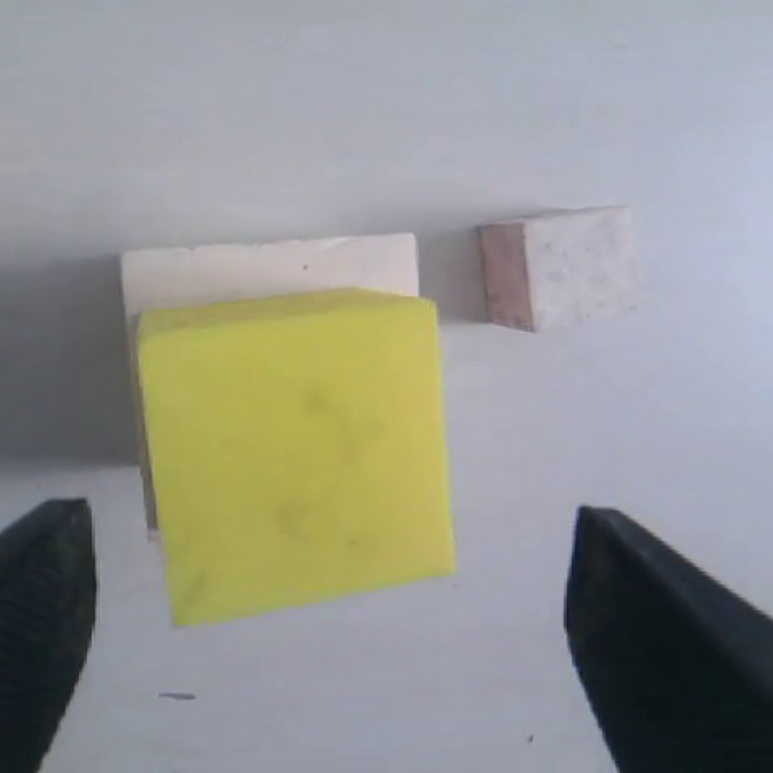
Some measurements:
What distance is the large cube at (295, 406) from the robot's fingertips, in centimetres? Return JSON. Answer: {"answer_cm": 4.2}
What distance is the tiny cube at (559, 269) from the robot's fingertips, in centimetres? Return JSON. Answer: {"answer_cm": 18.1}
